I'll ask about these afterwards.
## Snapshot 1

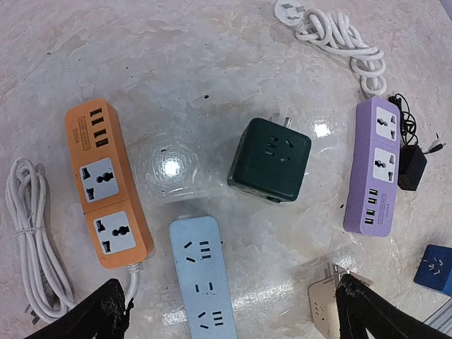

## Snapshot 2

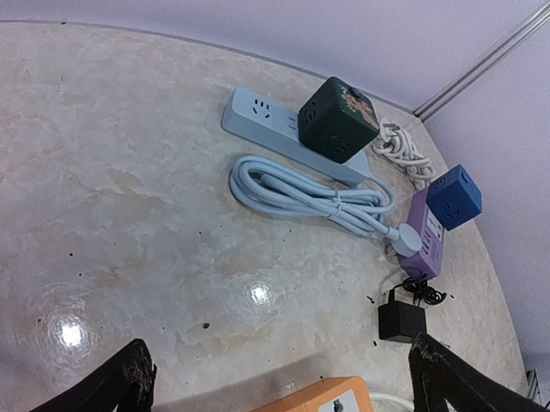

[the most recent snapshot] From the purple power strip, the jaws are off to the left as seen in the photo.
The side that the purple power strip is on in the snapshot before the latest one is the right.
